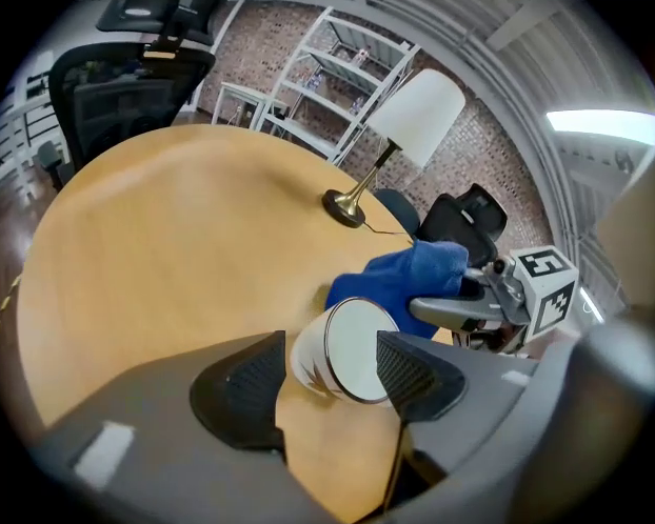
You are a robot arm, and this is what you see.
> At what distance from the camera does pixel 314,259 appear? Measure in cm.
About 25.9 cm.
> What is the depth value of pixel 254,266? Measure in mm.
Pixel 254,266 sits about 193 mm away.
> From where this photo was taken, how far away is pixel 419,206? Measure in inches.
The depth is 78.4 in.
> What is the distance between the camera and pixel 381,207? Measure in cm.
Its depth is about 66.4 cm.
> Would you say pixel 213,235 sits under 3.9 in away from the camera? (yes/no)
No.
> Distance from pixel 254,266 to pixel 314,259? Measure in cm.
The distance is about 9.8 cm.
